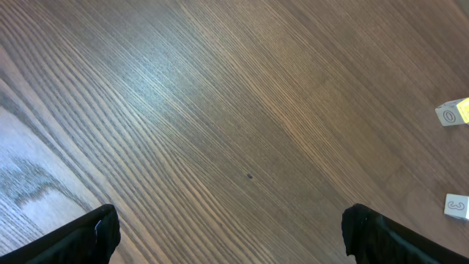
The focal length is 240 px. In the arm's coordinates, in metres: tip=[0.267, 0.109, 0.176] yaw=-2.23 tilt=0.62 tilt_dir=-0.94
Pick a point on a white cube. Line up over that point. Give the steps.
White cube: pixel (456, 202)
Spot straight below the gripper: (202, 182)
Error right in the picture ≈ 0.357 m
Error up in the picture ≈ -0.028 m
Picture right, in the arm's axes = (cos(yaw), sin(yaw)) = (cos(-2.23), sin(-2.23)) = (-0.612, -0.790)
Picture up, in the arm's axes = (-sin(yaw), cos(yaw)) = (0.790, -0.612)
Move = error right × picture right + error up × picture up = 0.357 × (-0.612, -0.790) + (-0.028) × (0.790, -0.612) = (-0.241, -0.265) m
Target = tip + move = (0.267, 0.109) + (-0.241, -0.265) = (0.026, -0.156) m
Distance to move = √((-0.241)² + (-0.265)²) = 0.358 m
Lined up before the move (within 0.02 m)? 0.358 ≥ 0.02, so no
